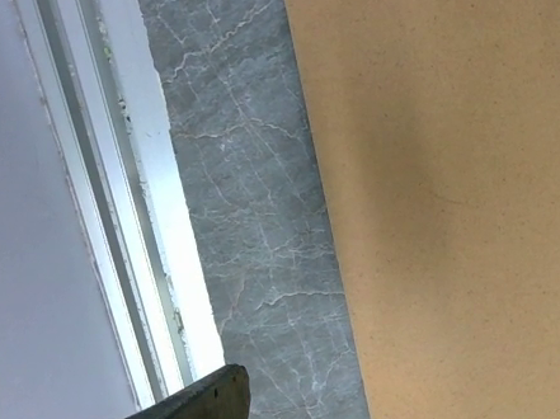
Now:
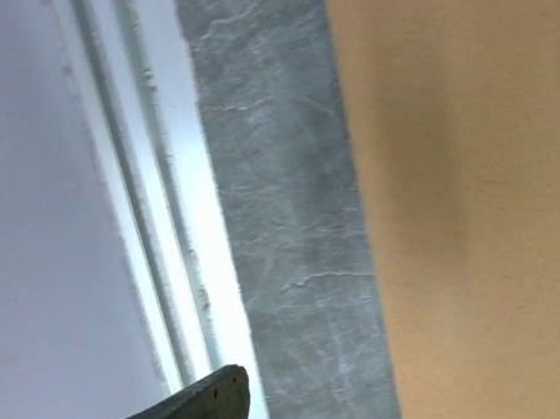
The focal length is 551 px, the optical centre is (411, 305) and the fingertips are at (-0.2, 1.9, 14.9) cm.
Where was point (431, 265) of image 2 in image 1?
[399, 282]
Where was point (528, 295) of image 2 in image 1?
[492, 309]
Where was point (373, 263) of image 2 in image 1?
[343, 282]
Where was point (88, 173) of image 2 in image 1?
[62, 200]
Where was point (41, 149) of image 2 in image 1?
[15, 177]
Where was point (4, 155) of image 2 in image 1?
out of view
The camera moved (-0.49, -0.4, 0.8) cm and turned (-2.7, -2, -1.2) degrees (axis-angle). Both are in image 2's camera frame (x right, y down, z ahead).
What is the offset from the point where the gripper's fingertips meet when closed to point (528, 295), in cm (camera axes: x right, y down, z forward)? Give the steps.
Match in image 1: (492, 309)
Lens distortion: small
Without the rotation = (492, 309) rotated by (2.7, 2, 1.2) degrees = (512, 285)
Disparity in x = 512 - 528 = -16 px
Pixels from centre = 512 - 411 = 101 px
Depth = (focal length * move right - pixels from centre * move ahead) / disparity = (551 * (-0.49) - 101 * 0.8) / (-16) = (-269.99 - 80.8) / (-16) = -350.79 / (-16) = 21.9 cm
Right of the camera = (x - centre x) * depth / focal length = (528 - 411) * 21.9 / 551 = 4.7 cm
Down from the camera = (y - centre y) * depth / focal length = (295 - 305) * 21.9 / 551 = -0.4 cm
Offset = (right, down, depth) - fingertips = (4.7, -0.4, 21.9) - (-0.2, 1.9, 14.9) = (4.9, -2.3, 7.0) cm
Would closing now pinch that exact spot? no
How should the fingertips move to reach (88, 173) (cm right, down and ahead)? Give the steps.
Match in image 1: (62, 200)
Lens distortion: small
Without the rotation = (62, 200) rotated by (2.7, 2, 1.2) degrees = (87, 168)
Disparity in y = 168 - 173 = -5 px, too small to triangulate
Estimated depth ≈ 26.9 cm
Right of the camera = (x - centre x) * depth / focal length = (88 - 411) * 26.9 / 551 = -15.8 cm
Down from the camera = (y - centre y) * depth / focal length = (173 - 305) * 26.9 / 551 = -6.4 cm
Offset = (right, down, depth) - fingertips = (-15.8, -6.4, 26.9) - (-0.2, 1.9, 14.9) = (-15.6, -8.3, 12.0) cm
Would closing now pinch that exact spot? no
